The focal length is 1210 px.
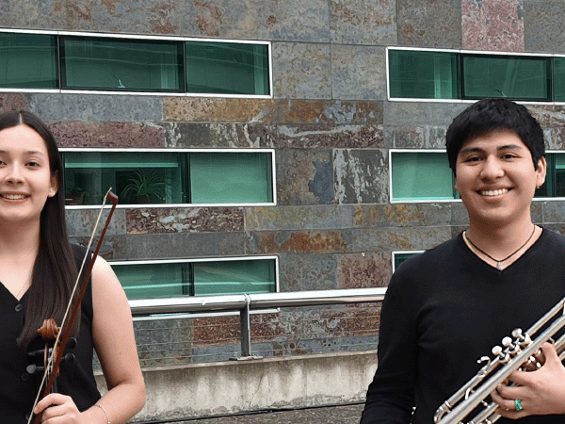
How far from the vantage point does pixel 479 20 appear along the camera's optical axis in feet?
64.9

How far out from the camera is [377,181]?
18.8 metres

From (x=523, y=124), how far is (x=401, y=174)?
53.2ft

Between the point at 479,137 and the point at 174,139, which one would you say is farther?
the point at 174,139

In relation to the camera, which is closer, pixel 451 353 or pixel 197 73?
pixel 451 353

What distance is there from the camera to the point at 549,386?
8.66ft

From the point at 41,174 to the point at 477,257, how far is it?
114 cm

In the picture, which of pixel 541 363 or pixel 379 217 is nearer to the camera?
pixel 541 363

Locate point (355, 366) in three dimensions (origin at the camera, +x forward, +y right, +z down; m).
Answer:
(12.18, 0.73, 1.55)

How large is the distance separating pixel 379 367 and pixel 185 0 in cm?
1485

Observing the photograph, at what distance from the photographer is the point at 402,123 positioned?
19063 mm

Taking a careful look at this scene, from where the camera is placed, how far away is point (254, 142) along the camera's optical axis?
17815mm

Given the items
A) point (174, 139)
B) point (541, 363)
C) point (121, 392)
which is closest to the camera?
point (541, 363)

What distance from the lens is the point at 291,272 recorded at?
18.0m

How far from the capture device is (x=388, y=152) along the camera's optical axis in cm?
1891

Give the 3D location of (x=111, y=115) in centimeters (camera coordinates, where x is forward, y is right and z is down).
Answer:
(1685, -238, -135)

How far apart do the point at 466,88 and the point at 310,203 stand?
3.51 m

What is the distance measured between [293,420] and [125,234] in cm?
659

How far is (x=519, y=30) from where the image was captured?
2016 centimetres

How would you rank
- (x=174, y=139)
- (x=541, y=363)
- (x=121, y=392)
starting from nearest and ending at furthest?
(x=541, y=363) → (x=121, y=392) → (x=174, y=139)

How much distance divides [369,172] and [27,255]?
51.3 ft

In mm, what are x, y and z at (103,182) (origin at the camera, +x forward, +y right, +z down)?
(16818, -2500, -413)

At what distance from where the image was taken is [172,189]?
17.3 meters
